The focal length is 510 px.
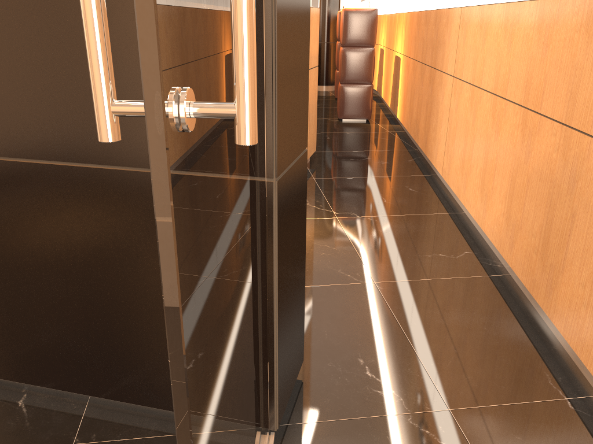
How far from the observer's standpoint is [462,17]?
12.8 ft

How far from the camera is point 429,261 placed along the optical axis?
10.1 feet

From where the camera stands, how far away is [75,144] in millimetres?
1510

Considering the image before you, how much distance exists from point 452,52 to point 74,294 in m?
3.55

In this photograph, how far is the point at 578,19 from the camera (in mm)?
2119

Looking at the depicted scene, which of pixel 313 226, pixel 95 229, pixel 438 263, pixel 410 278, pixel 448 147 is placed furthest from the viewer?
pixel 448 147

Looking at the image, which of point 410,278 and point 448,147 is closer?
point 410,278

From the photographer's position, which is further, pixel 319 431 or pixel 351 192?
pixel 351 192

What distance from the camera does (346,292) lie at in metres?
2.72

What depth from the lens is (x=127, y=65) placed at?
4.54ft

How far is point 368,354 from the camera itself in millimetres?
2215

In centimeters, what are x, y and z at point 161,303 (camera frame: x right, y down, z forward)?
(-43, 26, 165)

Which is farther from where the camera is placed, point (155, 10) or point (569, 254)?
point (569, 254)

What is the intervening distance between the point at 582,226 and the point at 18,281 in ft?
6.93

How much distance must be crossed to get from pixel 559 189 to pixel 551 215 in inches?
5.3

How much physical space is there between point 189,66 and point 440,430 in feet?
5.46

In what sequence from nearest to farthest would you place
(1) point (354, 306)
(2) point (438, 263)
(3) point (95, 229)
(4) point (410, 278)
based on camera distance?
1. (3) point (95, 229)
2. (1) point (354, 306)
3. (4) point (410, 278)
4. (2) point (438, 263)

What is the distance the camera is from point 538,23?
2.51 metres

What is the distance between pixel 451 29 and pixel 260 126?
354 centimetres

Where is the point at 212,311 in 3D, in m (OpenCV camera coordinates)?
(-0.12, 0.13, 0.73)

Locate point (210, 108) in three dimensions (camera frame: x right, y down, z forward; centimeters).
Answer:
(-9, -12, 54)

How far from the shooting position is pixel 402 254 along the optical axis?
3.18 meters

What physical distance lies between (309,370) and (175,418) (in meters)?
1.56
